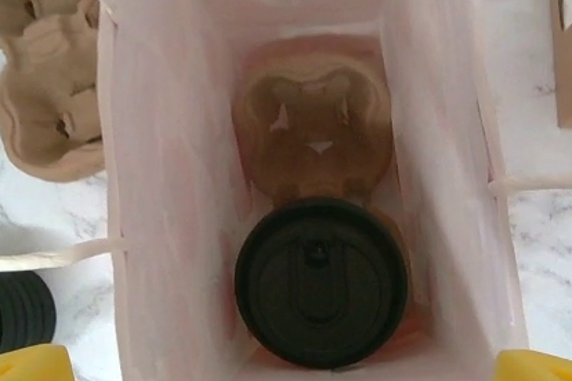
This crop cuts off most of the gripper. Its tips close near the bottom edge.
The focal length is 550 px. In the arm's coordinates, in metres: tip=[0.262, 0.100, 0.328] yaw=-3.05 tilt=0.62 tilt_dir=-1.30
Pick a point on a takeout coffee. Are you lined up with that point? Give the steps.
Takeout coffee: pixel (321, 282)
Spot straight below the gripper: (330, 302)
Offset right in the image ≈ -0.004 m
Offset up in the image ≈ 0.009 m
Image right, in the arm's axes = (cos(yaw), sin(yaw)) = (cos(-3.05), sin(-3.05)) = (-0.996, -0.091)
Image up, in the arm's axes = (-sin(yaw), cos(yaw)) = (0.091, -0.996)
Move = offset right × image right + offset up × image up = -0.004 × (-0.996, -0.091) + 0.009 × (0.091, -0.996) = (0.005, -0.009) m
Goal = tip + move = (0.262, 0.100) + (0.005, -0.009) = (0.267, 0.091) m
Distance to move = √(0.005² + (-0.009)²) = 0.010 m
Lined up (within 0.02 m)? 0.010 < 0.02, so yes
